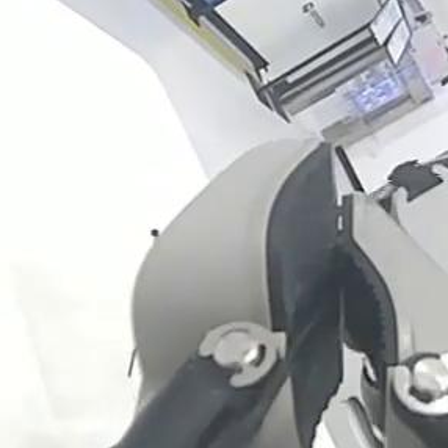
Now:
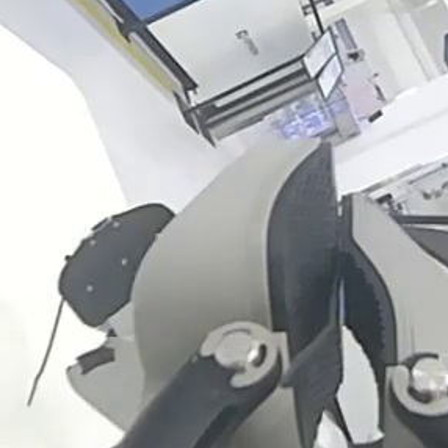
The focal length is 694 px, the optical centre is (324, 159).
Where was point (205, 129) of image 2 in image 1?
[279, 106]
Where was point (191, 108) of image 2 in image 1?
[264, 87]
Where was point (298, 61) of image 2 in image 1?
[365, 30]
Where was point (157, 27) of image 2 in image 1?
[225, 8]
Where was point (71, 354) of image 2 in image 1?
hidden
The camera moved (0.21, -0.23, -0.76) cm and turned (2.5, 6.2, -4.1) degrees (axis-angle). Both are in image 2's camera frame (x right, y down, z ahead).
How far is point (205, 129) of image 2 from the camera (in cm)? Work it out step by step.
Same point in image 1: (279, 106)
Lens distortion: small
Without the rotation = (279, 106) rotated by (-2.5, -6.2, 4.1) degrees = (206, 130)
Parallax in x = 206 - 205 = 1 px, too small to triangulate
Estimated depth: about 331.0 cm
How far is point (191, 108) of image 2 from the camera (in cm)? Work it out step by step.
Same point in image 1: (264, 87)
Lens distortion: small
Without the rotation = (264, 87) rotated by (-2.5, -6.2, 4.1) degrees = (192, 110)
Parallax in y = 110 - 108 = 2 px, too small to triangulate
Estimated depth: about 323.8 cm
